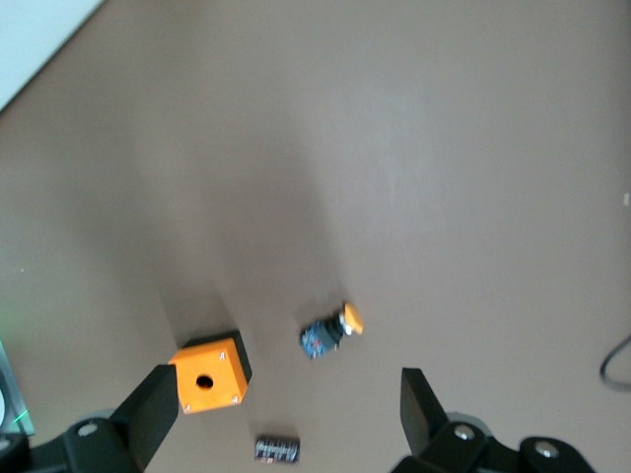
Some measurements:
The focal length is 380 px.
| closer to viewer pixel <596, 145> vs pixel <58, 383> | Pixel <596, 145> |
| pixel <255, 242> observed depth | 19.6 in |
| pixel <466, 295> depth from viewpoint | 19.4 in |
